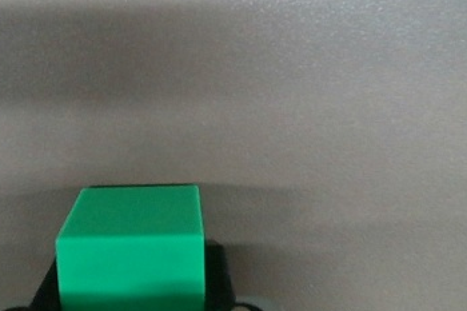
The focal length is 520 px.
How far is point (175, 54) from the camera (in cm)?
15.1
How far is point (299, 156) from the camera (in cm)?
15.6
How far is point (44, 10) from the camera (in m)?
0.150
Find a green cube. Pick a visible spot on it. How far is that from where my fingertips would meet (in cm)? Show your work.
Where the fingertips would meet: at (141, 272), depth ≈ 16.4 cm
Green cube: at (128, 242), depth ≈ 12.4 cm
Ahead = object depth − fingertip depth = 12.4 − 16.4 = -4.0 cm
Right of the fingertips ≈ 0.0 cm
Down from the fingertips ≈ -2.2 cm
Distance = √(ahead² + right² + down²) = √((-4.0)² + 0.0² + (-2.2)²) = 4.6 cm
